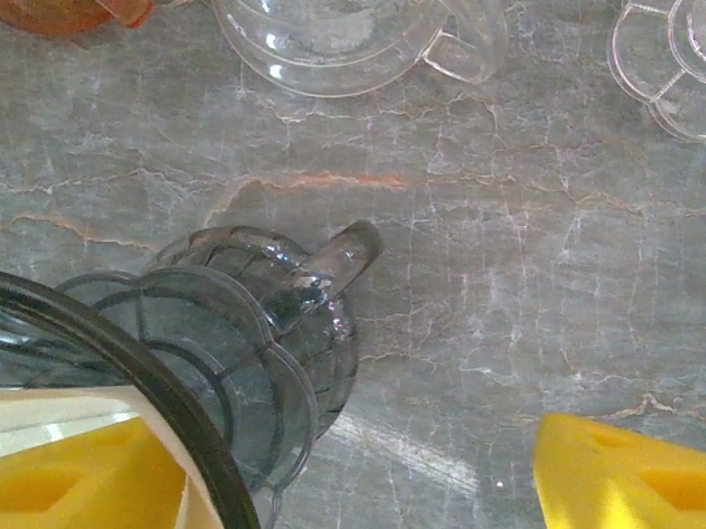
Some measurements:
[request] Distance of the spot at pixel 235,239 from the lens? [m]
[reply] Approximately 0.228 metres.
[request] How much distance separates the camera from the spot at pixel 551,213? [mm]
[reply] Approximately 235 millimetres.
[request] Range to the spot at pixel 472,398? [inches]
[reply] The depth is 9.7 inches.
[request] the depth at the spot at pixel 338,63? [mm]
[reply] Somewhere near 236 millimetres.
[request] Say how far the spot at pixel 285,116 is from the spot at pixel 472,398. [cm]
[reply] Just about 16.2 centimetres.
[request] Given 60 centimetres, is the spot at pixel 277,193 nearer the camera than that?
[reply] yep
